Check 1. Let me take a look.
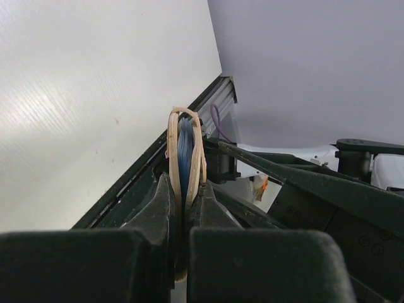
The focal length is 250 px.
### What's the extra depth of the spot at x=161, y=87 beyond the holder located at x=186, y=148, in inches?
15 inches

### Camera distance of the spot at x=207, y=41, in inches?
24 inches

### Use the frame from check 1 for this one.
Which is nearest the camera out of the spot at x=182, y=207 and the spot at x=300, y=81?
the spot at x=182, y=207

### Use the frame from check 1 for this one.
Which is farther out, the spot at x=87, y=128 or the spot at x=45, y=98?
the spot at x=87, y=128

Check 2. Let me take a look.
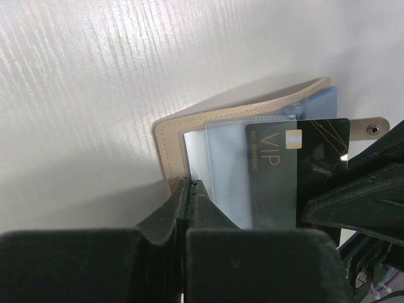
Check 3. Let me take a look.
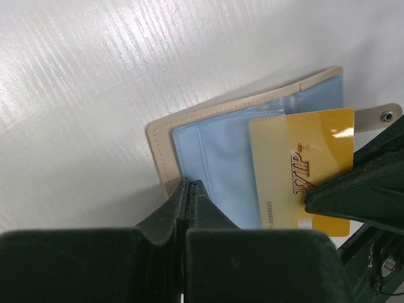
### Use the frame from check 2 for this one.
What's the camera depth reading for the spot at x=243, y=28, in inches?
6 inches

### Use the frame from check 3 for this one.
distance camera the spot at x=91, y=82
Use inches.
5 inches

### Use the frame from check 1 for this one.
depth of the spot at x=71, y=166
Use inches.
14 inches

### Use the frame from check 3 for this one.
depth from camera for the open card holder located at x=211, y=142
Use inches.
6 inches

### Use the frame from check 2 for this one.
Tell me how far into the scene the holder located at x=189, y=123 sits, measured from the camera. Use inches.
6 inches

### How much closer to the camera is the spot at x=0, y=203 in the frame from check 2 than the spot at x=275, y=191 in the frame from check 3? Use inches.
2 inches

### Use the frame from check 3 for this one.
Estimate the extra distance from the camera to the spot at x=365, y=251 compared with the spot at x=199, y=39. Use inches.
6 inches

